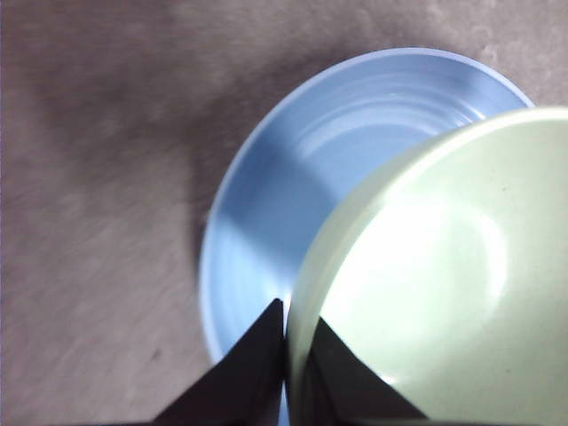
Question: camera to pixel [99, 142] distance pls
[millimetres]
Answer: 172 mm

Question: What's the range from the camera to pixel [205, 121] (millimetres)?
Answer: 182 mm

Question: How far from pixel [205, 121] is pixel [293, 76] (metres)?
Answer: 0.046 m

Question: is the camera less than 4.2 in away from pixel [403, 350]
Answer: no

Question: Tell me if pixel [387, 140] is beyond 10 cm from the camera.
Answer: yes

